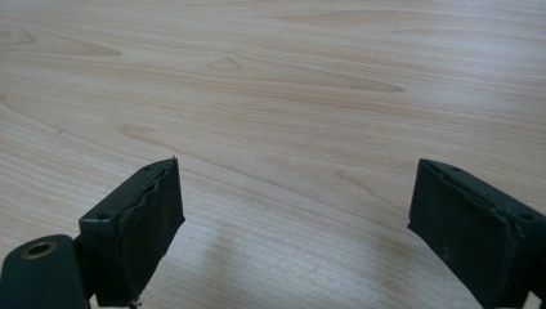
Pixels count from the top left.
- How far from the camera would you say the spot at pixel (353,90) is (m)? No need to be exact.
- 0.15 meters
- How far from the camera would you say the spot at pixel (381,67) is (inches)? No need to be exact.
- 6 inches
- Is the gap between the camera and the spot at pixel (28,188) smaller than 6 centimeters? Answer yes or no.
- no
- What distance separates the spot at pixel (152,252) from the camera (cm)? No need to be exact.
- 7 centimeters
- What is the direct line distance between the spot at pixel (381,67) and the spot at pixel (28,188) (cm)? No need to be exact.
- 20 centimeters
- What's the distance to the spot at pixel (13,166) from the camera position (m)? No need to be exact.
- 0.15 meters
